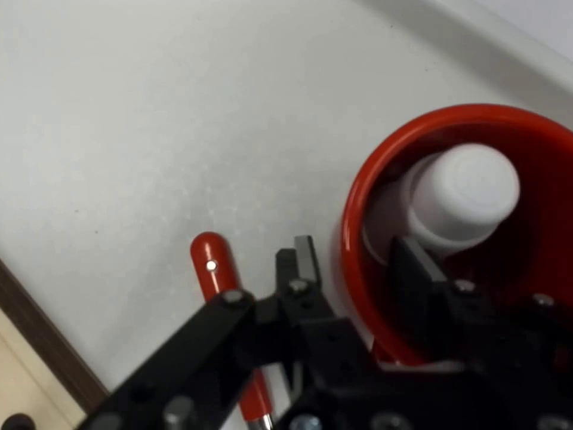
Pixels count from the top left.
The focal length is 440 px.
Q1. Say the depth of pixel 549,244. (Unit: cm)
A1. Roughly 15.4 cm.

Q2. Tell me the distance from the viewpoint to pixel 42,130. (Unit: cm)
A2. Roughly 23.4 cm.

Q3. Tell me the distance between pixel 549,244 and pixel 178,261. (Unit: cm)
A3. Roughly 16.3 cm.

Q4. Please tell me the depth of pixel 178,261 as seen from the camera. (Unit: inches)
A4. Roughly 8.8 in.

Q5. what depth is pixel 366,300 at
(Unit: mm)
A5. Roughly 136 mm.

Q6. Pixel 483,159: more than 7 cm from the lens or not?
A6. Yes.

